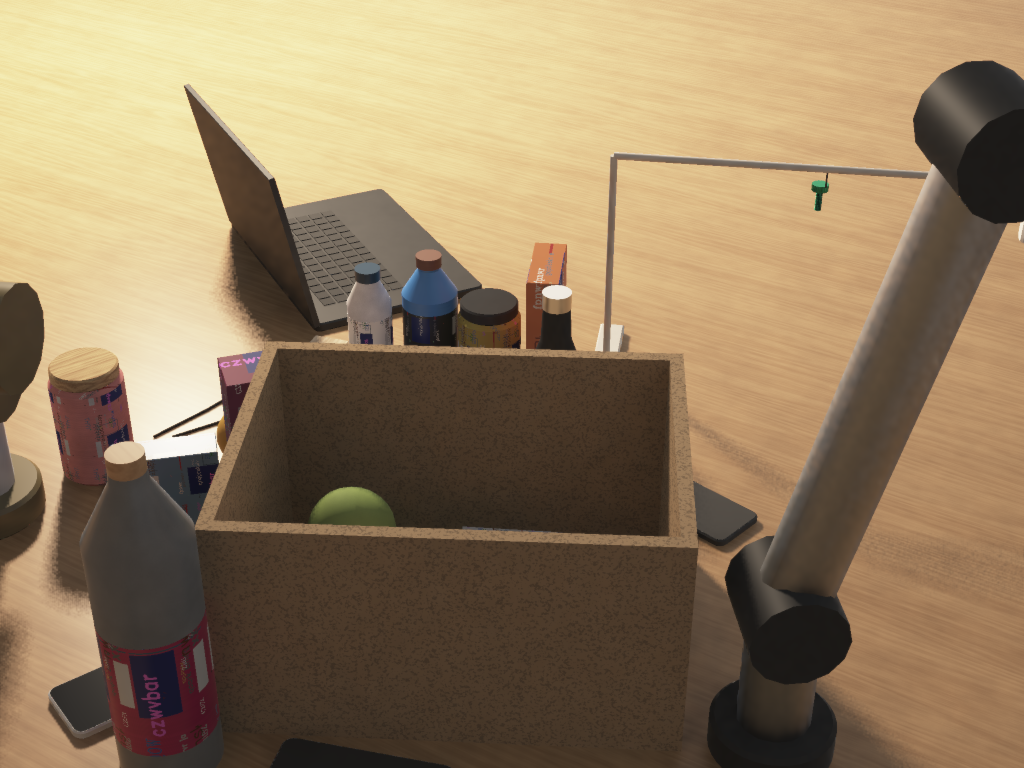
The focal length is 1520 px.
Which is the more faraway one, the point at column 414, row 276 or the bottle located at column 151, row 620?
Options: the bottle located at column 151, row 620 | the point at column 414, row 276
the point at column 414, row 276
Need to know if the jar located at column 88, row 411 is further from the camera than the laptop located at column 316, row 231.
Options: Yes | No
No
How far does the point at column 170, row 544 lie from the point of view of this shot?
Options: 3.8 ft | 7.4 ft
3.8 ft
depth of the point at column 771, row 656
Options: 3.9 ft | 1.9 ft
3.9 ft
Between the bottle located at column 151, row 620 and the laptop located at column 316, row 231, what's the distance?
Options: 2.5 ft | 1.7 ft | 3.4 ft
3.4 ft
